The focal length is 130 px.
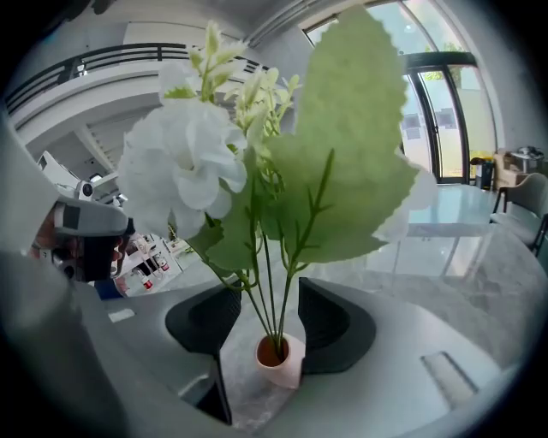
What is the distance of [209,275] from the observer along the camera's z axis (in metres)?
0.440

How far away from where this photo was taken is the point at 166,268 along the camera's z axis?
1.192 metres

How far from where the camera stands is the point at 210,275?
0.439 m

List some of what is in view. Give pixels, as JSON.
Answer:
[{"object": "small pink vase", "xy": [280, 360]}]

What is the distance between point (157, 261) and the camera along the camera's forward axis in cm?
113.3

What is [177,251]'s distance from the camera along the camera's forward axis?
164.3 centimetres

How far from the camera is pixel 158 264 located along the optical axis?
3.693 ft
